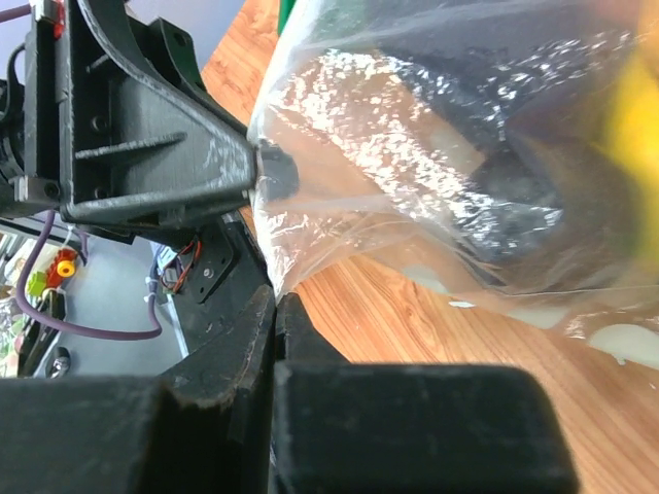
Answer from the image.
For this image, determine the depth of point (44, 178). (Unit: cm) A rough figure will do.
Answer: about 16 centimeters
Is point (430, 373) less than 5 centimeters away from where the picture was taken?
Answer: yes
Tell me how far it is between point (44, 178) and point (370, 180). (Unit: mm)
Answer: about 126 millimeters
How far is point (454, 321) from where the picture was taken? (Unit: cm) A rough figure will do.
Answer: about 26 centimeters
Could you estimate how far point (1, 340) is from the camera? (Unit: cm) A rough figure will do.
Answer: about 99 centimeters
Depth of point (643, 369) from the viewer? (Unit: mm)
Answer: about 200 millimeters
